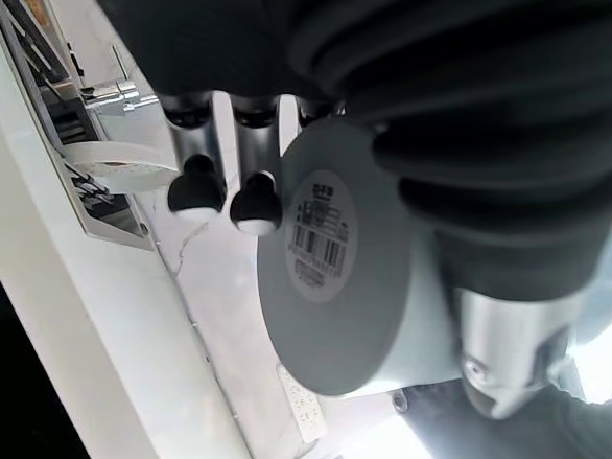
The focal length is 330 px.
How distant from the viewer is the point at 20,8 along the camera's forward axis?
0.451 meters

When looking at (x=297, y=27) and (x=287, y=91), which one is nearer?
(x=297, y=27)

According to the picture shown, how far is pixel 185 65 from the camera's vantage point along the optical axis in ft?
0.259

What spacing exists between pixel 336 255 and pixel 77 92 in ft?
2.263

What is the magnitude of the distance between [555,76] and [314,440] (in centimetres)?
92.6

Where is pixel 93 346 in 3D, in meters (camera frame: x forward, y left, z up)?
(0.227, 0.149, -0.083)

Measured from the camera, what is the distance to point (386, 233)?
83 mm

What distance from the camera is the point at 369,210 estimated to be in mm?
88

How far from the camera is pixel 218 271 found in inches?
30.95

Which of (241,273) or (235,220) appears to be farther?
(241,273)

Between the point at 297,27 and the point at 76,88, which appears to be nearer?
the point at 297,27

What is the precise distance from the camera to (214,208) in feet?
0.381

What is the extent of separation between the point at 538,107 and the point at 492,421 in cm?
12.9

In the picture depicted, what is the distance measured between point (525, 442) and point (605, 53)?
13.5 centimetres

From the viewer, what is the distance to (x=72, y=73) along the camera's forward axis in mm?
618

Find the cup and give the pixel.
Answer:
[334, 254]

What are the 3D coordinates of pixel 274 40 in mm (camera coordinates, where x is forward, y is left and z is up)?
(68, 6, 37)

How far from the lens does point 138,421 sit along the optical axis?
22.9cm
